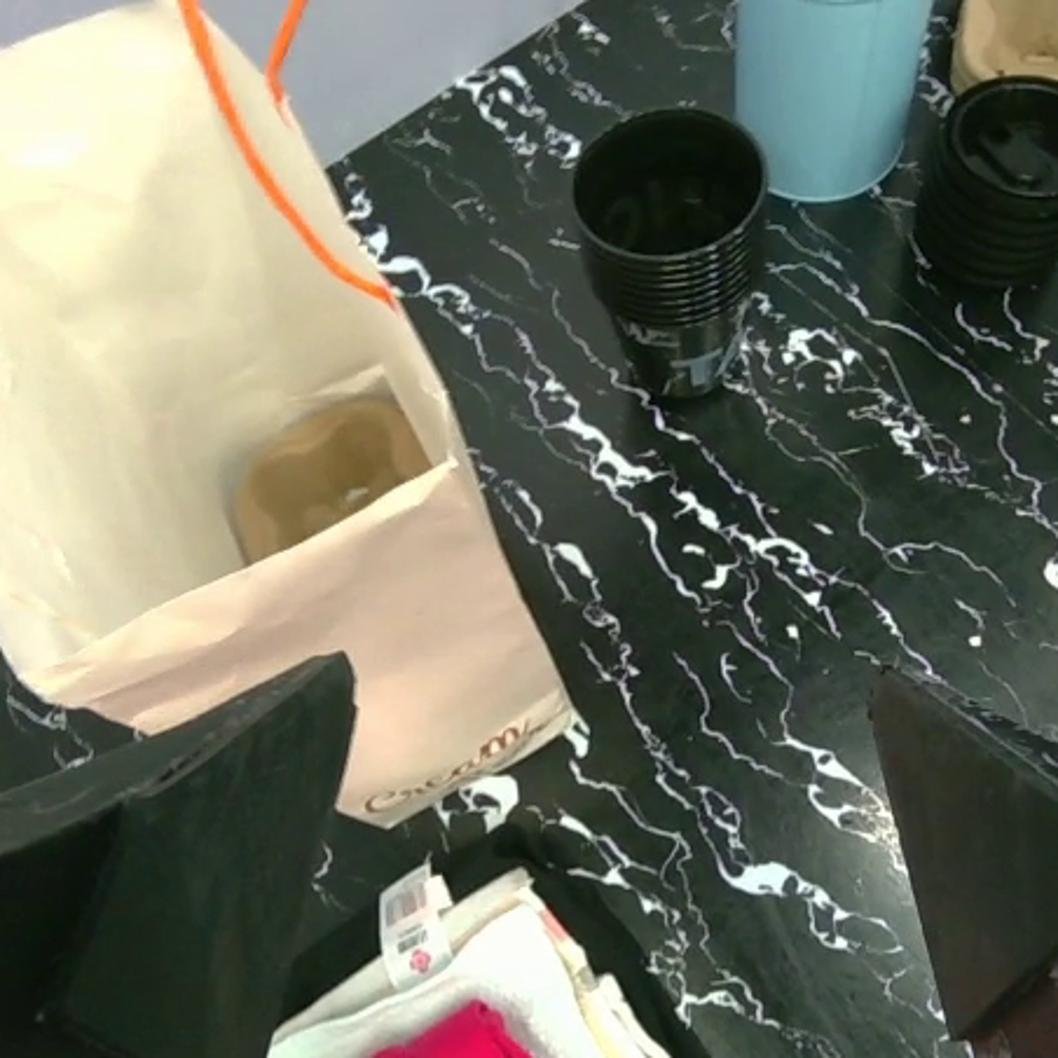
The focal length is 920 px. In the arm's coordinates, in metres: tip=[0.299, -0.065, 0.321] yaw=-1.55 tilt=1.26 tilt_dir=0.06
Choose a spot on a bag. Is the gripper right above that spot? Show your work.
Bag: pixel (134, 279)
Where the gripper would land: (693, 862)
Offset right in the picture ~ -0.216 m
Offset up in the picture ~ 0.212 m
Picture right, in the arm's axes = (cos(yaw), sin(yaw)) = (cos(-1.55), sin(-1.55)) = (0.021, -1.000)
Picture up, in the arm's axes = (-sin(yaw), cos(yaw)) = (1.000, 0.021)
Move = offset right * picture right + offset up * picture up = -0.216 * (0.021, -1.000) + 0.212 * (1.000, 0.021) = (0.207, 0.220) m
Goal = tip + move = (0.299, -0.065) + (0.207, 0.220) = (0.506, 0.155) m
Length of the move = sqrt(0.207**2 + 0.220**2) = 0.302 m
Lined up (within 0.02 m)? 0.302 >= 0.02, so no
